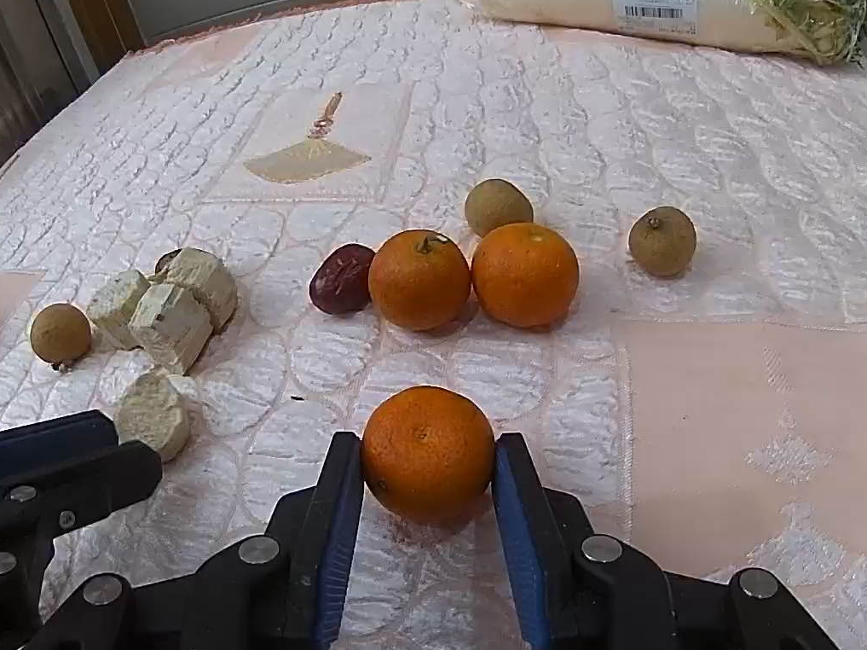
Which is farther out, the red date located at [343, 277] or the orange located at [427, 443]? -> The red date is more distant.
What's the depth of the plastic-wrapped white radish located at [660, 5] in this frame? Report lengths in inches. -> It's 11.2 in away.
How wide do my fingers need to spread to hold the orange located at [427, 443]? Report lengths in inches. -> Something like 1.2 in.
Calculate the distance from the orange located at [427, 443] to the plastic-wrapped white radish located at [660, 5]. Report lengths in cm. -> That's roughly 33.9 cm.
